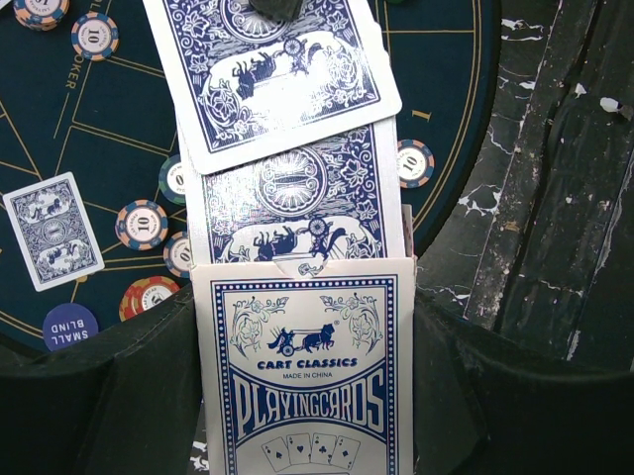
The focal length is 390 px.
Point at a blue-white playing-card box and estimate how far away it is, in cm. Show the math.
Pixel: (307, 356)
Edge pixels: (199, 340), (411, 340)
Span in pixels = 411 - 199 = 212 px
True span ~ 6.3 cm
Distance from the camera = focal length * true span / span in pixels = 390 * 6.3 / 212 = 11.6 cm
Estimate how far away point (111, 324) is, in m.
0.330
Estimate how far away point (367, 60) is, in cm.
11.2
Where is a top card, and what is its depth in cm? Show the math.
Pixel: (263, 88)
Edge pixels: (170, 89), (373, 26)
Span in pixels = sqrt((373 - 170)**2 + (89 - 26)**2) = 213 px
True span ~ 6.2 cm
Distance from the camera = focal length * true span / span in pixels = 390 * 6.2 / 213 = 11.4 cm
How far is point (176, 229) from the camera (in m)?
0.330
